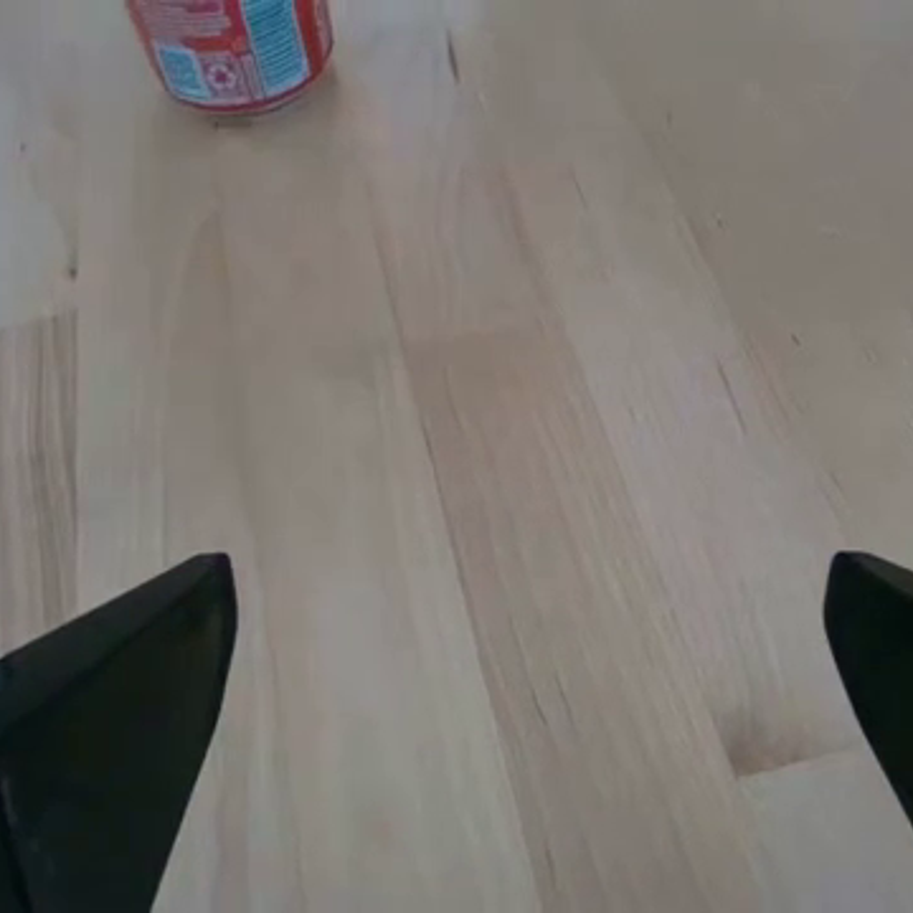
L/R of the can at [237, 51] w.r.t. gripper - left
